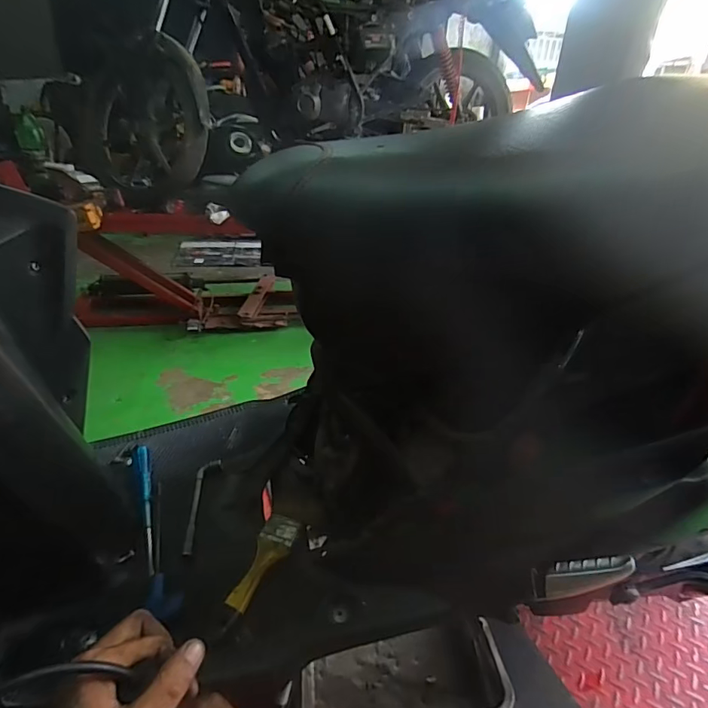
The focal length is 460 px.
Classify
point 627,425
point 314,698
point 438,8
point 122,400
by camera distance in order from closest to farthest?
point 627,425 → point 314,698 → point 122,400 → point 438,8

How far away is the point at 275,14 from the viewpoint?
158.3cm

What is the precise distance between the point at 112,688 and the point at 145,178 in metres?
1.83

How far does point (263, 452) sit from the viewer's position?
26.92 inches

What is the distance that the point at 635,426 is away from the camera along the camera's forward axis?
0.45 meters

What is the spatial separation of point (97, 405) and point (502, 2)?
6.707 feet

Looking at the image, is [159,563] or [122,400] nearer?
[159,563]

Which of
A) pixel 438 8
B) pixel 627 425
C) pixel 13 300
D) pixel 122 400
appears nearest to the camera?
pixel 627 425

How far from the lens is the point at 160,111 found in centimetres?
169.4

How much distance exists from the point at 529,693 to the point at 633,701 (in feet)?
0.50

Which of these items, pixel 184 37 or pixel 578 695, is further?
pixel 184 37

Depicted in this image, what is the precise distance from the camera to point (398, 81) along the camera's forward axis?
1.78 metres

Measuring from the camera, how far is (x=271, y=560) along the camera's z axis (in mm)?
526

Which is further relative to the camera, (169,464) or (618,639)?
(618,639)

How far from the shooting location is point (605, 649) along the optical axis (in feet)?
2.40

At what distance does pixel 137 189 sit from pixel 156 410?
2.970 ft

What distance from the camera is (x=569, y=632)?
75.2 centimetres

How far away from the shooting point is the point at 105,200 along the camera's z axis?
156.4 centimetres

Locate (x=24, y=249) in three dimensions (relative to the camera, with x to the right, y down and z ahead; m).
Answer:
(-0.377, -0.119, 0.531)

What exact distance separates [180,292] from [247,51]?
96.3 cm

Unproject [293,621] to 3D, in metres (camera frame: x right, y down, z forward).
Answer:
(-0.066, 0.291, 0.505)

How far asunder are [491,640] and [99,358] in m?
1.62

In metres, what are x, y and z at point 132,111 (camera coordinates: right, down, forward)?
(-0.837, -0.920, 1.757)
